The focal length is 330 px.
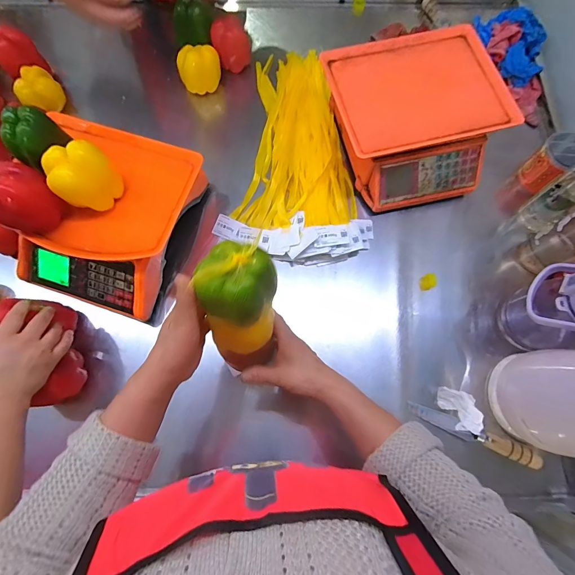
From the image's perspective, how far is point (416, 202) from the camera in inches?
25.24

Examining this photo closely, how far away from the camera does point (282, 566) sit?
7.99 inches

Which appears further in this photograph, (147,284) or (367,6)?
(367,6)

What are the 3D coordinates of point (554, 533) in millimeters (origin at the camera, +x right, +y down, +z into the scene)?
(653, 599, 800)

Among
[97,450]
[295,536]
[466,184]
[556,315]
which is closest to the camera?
[295,536]

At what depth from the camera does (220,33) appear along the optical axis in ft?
2.194

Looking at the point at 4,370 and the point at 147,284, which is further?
the point at 147,284

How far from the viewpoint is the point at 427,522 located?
328 mm

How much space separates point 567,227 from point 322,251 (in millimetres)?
390

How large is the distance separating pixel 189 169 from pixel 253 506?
476mm

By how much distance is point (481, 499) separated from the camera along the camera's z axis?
32.4 cm

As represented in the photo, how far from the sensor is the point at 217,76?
0.713 metres

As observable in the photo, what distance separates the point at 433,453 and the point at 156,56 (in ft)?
3.845

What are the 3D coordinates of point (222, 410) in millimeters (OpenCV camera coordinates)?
(-143, 271, 721)

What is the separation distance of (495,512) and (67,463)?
0.409 meters

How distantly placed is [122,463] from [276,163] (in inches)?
22.15

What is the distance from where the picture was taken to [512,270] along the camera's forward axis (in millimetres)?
650

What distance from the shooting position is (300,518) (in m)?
0.234

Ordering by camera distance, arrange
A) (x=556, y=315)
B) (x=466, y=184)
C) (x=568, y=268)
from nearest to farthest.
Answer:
(x=568, y=268) → (x=556, y=315) → (x=466, y=184)

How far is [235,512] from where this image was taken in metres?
0.238

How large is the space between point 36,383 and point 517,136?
1044 millimetres

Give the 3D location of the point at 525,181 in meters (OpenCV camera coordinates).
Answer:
(0.490, -0.218, 0.674)

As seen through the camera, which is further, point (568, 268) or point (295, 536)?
point (568, 268)
